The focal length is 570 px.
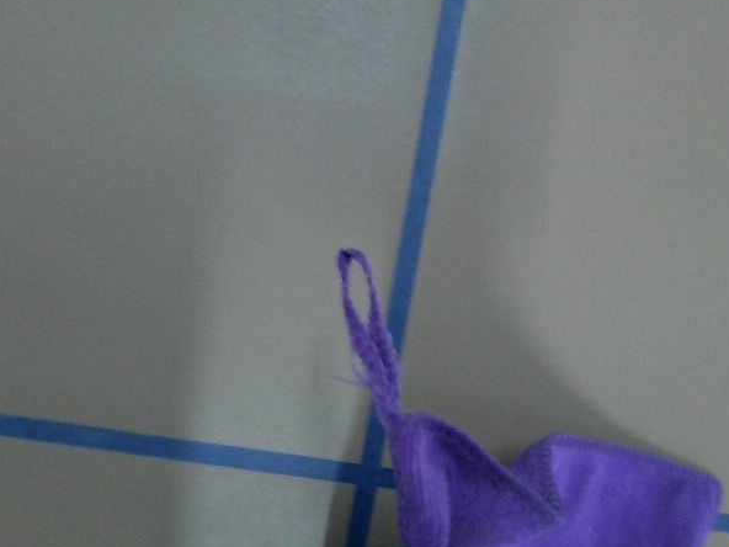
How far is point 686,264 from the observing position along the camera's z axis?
0.264 m

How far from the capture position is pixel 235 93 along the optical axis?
23.7cm

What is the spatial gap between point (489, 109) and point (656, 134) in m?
0.080

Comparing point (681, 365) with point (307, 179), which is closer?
point (307, 179)

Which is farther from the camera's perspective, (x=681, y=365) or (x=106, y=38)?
(x=681, y=365)

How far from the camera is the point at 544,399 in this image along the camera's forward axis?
26.3 centimetres

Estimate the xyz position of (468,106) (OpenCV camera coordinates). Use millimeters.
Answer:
(45, -73, 248)

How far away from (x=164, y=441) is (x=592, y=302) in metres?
0.201

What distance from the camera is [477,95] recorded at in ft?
0.812

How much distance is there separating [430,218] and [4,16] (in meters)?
0.189

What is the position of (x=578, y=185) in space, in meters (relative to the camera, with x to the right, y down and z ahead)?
(0.096, -0.040, 0.256)

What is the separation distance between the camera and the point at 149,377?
0.243 meters

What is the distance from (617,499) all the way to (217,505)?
7.17 inches

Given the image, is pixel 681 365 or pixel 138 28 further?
pixel 681 365

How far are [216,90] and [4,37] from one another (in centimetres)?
8.4

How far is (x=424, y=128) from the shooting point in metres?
0.246

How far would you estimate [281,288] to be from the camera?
24.5 cm

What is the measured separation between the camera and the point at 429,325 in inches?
9.99

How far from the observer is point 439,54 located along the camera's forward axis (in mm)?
245

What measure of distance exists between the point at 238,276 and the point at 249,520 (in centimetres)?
10.9

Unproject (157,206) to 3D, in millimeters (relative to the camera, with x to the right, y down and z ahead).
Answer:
(-86, -28, 238)
